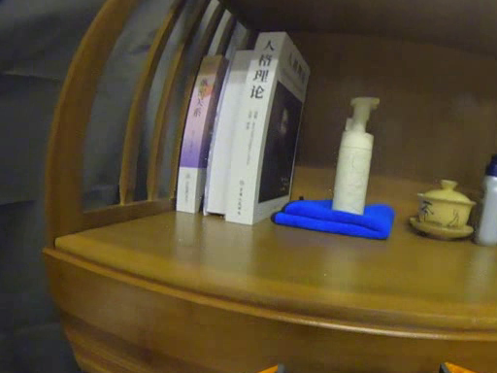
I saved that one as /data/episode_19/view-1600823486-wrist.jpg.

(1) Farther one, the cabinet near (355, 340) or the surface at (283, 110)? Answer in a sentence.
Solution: From the camera's viewpoint, the farther of the cabinet near (355, 340) and the surface at (283, 110) is the surface at (283, 110).
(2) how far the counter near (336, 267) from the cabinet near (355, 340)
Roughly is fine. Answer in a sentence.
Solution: Going straight from the counter near (336, 267) to the cabinet near (355, 340) covers 9 centimeters.
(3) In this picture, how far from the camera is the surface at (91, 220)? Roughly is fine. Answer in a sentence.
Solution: Looking through the camera, the surface at (91, 220) is about 29 centimeters away.
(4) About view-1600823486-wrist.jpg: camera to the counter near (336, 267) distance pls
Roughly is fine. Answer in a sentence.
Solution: The camera is separated from the counter near (336, 267) by 23 centimeters.
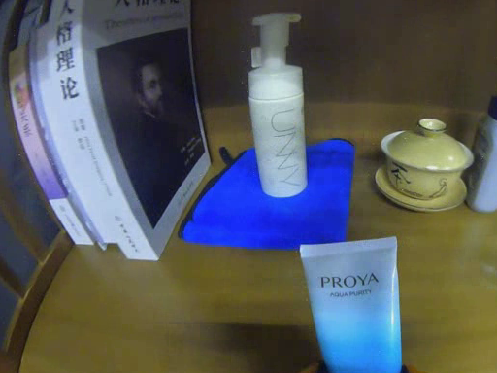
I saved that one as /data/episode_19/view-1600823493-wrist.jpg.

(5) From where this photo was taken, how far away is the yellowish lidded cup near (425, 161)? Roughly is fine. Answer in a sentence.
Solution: Measured from the camera, the yellowish lidded cup near (425, 161) is 22 centimeters away.
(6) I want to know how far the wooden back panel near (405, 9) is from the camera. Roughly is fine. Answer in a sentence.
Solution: The wooden back panel near (405, 9) appears at a camera distance of 24 centimeters.
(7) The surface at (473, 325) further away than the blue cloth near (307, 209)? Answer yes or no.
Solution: no
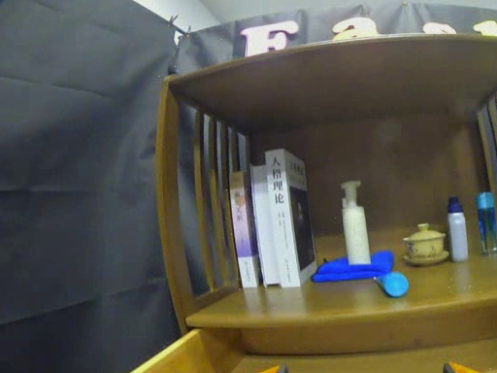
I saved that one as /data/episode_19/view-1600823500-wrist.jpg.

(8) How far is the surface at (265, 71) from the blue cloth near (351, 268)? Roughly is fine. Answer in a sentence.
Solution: distance from the surface at (265, 71) to the blue cloth near (351, 268) is roughly 40 centimeters
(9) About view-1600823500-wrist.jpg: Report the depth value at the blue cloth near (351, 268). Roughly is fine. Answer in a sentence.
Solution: The camera sees the blue cloth near (351, 268) at a depth of 51 centimeters.
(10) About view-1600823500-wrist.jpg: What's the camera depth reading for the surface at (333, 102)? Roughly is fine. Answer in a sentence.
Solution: The distance from the camera to the surface at (333, 102) comes out to 56 centimeters.
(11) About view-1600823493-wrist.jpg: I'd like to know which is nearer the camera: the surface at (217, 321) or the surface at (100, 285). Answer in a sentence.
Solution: Between the surface at (217, 321) and the surface at (100, 285), the one more in the foreground is the surface at (217, 321).
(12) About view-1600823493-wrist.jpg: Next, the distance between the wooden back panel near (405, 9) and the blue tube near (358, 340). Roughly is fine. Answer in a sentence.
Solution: The blue tube near (358, 340) lies at a distance from the wooden back panel near (405, 9) of about 32 centimeters.
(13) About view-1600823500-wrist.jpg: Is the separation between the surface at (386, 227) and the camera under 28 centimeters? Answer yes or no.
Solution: no
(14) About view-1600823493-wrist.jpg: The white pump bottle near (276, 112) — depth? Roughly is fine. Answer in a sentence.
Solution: From the lens, the white pump bottle near (276, 112) is about 23 centimeters away.
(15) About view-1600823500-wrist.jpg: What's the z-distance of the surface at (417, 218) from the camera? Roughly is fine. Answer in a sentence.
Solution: The distance from the camera to the surface at (417, 218) is 61 centimeters.
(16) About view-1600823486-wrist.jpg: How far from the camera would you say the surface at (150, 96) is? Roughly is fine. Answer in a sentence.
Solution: In camera coordinates, the surface at (150, 96) has a depth of 35 centimeters.
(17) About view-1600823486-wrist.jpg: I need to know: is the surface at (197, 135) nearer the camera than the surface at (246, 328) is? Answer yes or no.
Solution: no
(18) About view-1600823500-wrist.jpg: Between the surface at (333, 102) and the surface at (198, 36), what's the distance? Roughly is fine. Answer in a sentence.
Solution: A straight line from the surface at (333, 102) to the surface at (198, 36) would be 124 centimeters long.
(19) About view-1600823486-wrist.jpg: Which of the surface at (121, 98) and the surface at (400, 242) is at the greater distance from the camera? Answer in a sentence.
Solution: Between the surface at (121, 98) and the surface at (400, 242), the object deeper in the scene is the surface at (121, 98).
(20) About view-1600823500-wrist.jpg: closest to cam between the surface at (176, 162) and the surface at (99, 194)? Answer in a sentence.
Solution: Comparing the surface at (176, 162) and the surface at (99, 194), the smaller distance from the camera belongs to the surface at (176, 162).
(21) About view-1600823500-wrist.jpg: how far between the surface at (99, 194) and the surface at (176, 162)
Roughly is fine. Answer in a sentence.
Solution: The surface at (99, 194) and the surface at (176, 162) sit about 66 centimeters from each other.
